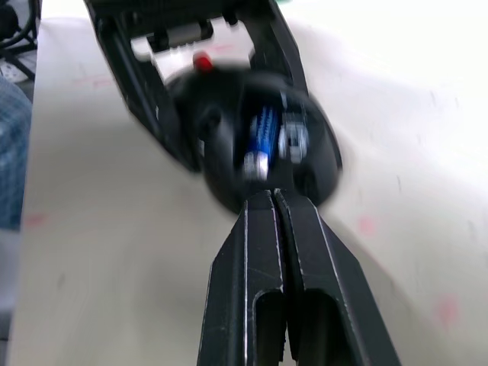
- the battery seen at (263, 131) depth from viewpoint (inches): 4.6
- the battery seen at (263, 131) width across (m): 0.011
